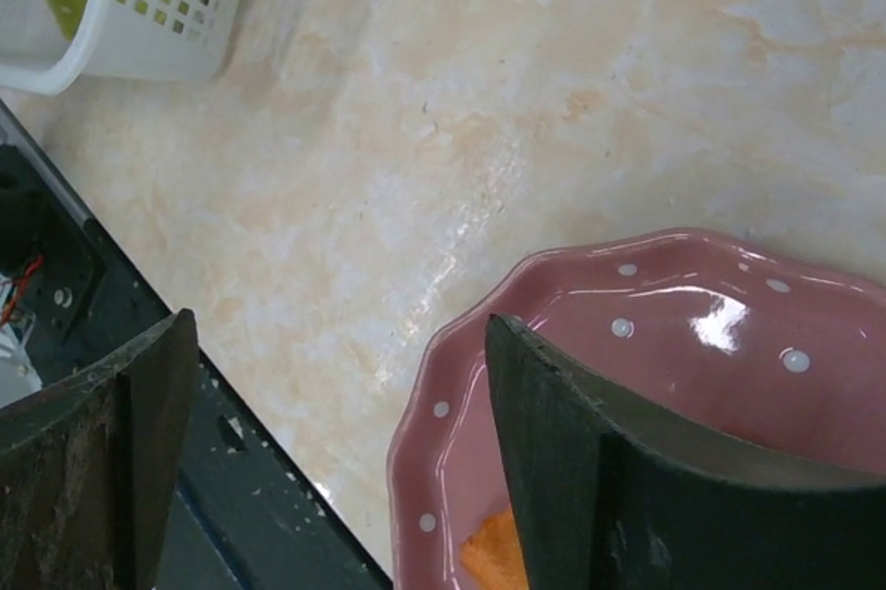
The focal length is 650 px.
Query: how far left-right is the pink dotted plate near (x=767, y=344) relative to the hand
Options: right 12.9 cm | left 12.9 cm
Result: right 12.9 cm
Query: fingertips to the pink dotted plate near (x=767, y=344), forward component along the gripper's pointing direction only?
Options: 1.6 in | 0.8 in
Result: 0.8 in
